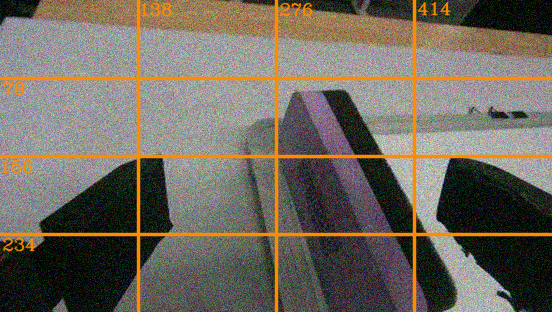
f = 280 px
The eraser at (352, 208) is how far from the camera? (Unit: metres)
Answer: ~0.107m
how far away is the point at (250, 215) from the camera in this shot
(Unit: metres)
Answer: ~0.160m
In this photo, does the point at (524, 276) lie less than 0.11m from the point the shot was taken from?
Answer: yes
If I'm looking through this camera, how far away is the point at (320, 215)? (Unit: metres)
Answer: ~0.130m
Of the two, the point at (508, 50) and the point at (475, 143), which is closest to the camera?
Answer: the point at (475, 143)
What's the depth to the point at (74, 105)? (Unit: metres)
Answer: ~0.178m
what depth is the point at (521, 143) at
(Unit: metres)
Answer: ~0.236m
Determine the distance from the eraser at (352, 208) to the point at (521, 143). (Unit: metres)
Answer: ~0.222m
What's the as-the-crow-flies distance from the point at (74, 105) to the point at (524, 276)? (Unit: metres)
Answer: ~0.226m
